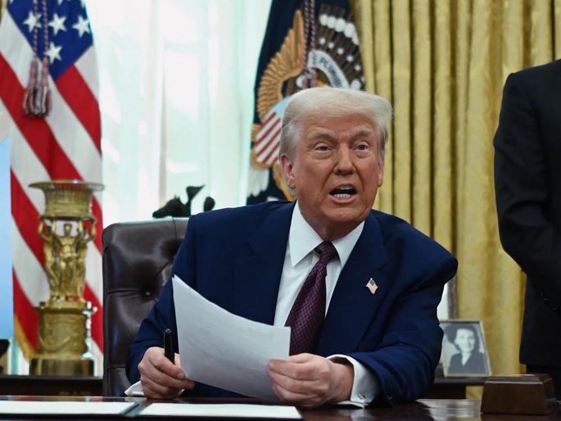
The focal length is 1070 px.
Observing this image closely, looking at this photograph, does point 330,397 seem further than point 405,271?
No

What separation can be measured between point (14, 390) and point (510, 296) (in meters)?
2.16

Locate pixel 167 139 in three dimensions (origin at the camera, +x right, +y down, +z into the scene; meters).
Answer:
(-0.51, -0.32, 4.84)

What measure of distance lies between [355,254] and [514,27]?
2849 mm

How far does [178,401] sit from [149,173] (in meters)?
2.96

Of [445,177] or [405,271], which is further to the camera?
[445,177]

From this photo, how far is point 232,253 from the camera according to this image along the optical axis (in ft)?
7.59

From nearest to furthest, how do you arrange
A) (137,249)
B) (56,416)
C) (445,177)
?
(56,416), (137,249), (445,177)

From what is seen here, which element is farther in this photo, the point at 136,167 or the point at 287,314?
the point at 136,167

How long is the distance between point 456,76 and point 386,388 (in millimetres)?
3106

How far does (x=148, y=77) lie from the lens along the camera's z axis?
483cm

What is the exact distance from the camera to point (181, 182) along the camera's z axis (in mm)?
4836

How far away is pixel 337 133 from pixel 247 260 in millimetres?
333

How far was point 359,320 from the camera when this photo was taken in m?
2.17

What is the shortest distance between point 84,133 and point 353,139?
266 centimetres

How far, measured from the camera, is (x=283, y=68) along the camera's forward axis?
4.79 metres

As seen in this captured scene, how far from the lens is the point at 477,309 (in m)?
4.71

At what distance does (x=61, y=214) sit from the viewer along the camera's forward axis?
13.8 ft

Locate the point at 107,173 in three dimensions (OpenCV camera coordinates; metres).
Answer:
(-0.78, -0.17, 4.83)

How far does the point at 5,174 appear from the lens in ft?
13.1

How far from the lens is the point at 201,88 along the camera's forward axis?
4848 millimetres

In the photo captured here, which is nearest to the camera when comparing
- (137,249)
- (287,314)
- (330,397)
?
(330,397)

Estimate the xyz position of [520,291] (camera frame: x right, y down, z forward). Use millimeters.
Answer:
(1071, 360, 4752)
